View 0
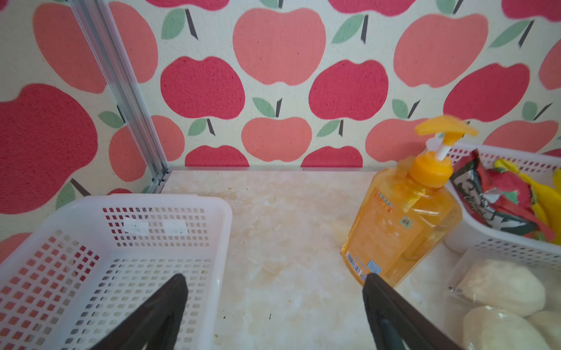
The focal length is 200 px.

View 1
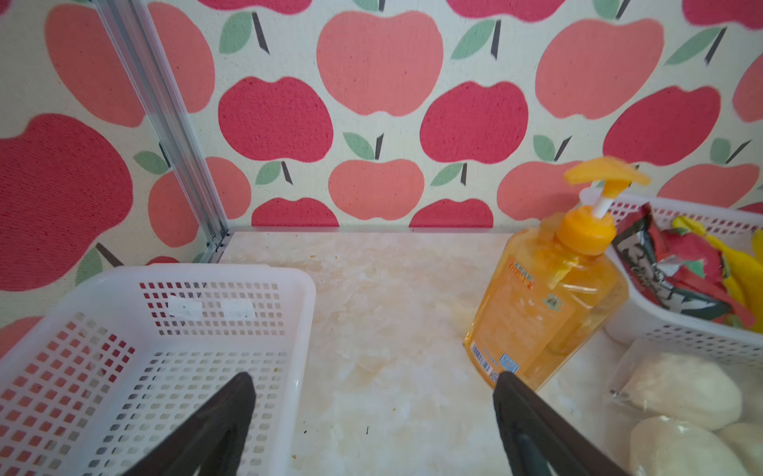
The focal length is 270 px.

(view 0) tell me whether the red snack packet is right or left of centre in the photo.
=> Right
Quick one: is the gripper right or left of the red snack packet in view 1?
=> Left
